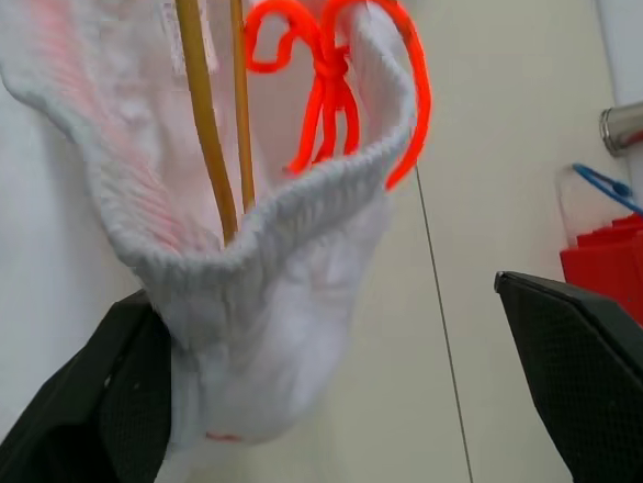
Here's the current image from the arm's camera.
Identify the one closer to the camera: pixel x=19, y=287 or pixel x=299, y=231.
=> pixel x=299, y=231
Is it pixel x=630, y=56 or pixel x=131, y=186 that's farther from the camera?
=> Pixel x=630, y=56 is the more distant one.
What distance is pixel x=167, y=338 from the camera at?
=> 73 mm.
